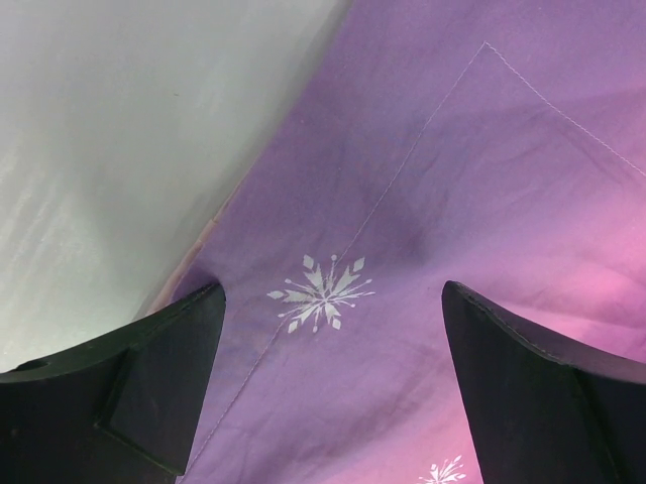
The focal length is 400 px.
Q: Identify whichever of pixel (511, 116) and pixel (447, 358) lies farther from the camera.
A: Pixel (447, 358).
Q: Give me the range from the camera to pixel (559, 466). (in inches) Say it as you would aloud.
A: Three inches.
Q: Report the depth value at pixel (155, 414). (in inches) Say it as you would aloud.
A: Four inches.
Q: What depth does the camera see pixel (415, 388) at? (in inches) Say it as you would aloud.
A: Eight inches.
